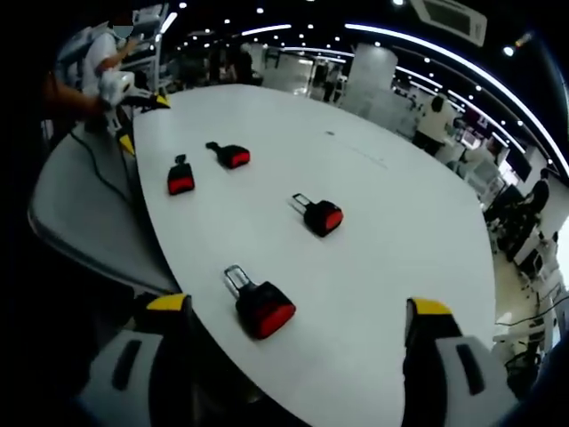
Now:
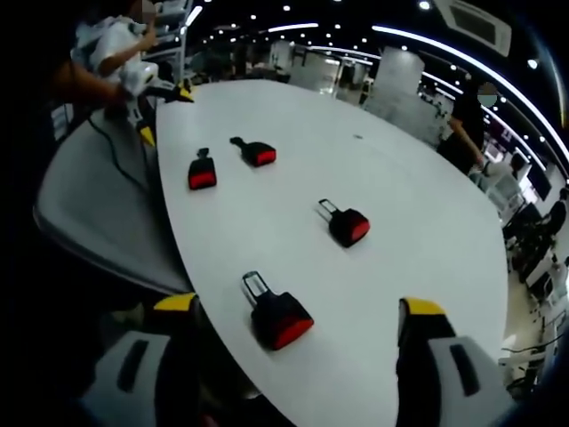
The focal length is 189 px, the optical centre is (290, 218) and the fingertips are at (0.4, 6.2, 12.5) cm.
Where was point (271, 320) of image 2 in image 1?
[255, 309]
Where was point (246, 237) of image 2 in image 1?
[225, 235]
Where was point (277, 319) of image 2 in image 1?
[260, 308]
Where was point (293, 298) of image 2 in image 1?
[274, 287]
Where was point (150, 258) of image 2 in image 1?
[138, 260]
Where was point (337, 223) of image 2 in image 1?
[311, 215]
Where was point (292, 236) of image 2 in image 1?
[268, 230]
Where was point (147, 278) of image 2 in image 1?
[136, 279]
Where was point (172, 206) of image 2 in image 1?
[154, 212]
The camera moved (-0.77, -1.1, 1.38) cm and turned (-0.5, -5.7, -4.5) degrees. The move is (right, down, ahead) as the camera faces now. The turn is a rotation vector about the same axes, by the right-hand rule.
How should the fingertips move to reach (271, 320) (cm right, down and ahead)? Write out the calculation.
In image 1: (255, 309)
Lens distortion: too large to triangulate
Depth ~ 15.9 cm
Right of the camera ~ -1.8 cm
Down from the camera ~ 9.6 cm
From the fingertips = (right, down, depth) - fingertips = (-1.8, 9.6, 15.9) - (0.4, 6.2, 12.5) = (-2.2, 3.4, 3.4) cm
Between the fingers? no
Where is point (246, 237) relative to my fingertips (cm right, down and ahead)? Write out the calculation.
In image 1: (225, 235)
Lens distortion: small
Without the rotation = (225, 235) rotated by (0.5, 5.7, 4.5) degrees = (244, 229)
Disparity in y = 229 - 237 = -8 px, too small to triangulate
Depth ~ 24.8 cm
Right of the camera ~ -5.9 cm
Down from the camera ~ 2.6 cm
From the fingertips = (right, down, depth) - fingertips = (-5.9, 2.6, 24.8) - (0.4, 6.2, 12.5) = (-6.3, -3.6, 12.3) cm
Between the fingers? no
